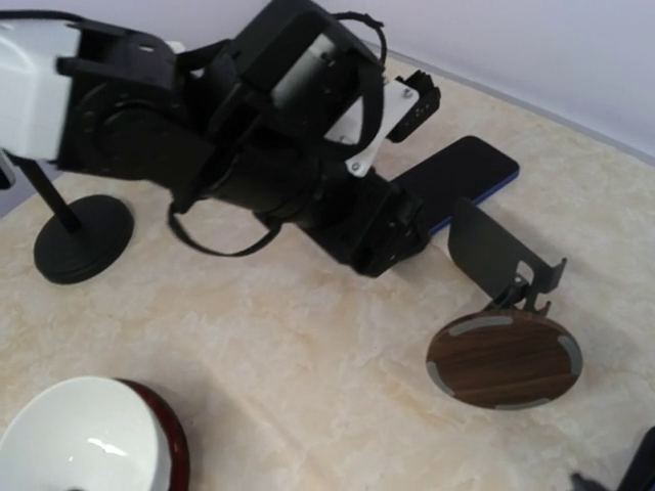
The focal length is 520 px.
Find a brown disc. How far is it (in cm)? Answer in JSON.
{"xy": [494, 358], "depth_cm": 29.8}
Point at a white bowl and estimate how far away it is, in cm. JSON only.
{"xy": [87, 435], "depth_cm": 32.5}
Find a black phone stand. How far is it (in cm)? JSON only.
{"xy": [485, 251], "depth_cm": 37.0}
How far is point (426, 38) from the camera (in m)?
0.620
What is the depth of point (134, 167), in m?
0.247
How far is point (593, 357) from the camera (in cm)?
34.1
